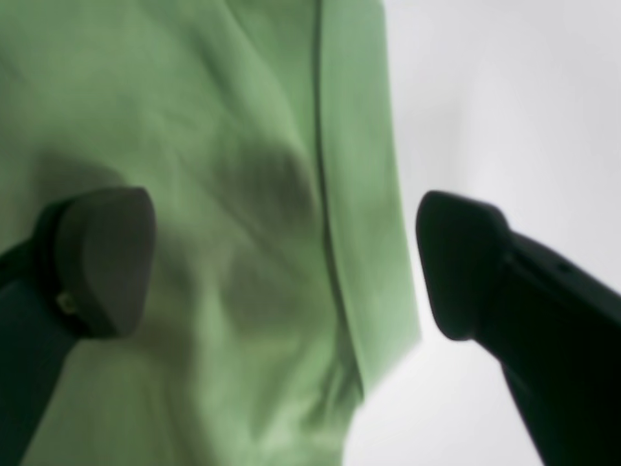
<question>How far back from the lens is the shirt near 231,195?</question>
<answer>5.8 inches</answer>
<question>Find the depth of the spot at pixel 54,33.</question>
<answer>4.9 inches</answer>
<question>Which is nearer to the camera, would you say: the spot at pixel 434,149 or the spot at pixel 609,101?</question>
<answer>The spot at pixel 434,149</answer>
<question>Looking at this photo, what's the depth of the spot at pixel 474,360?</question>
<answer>7.6 inches</answer>
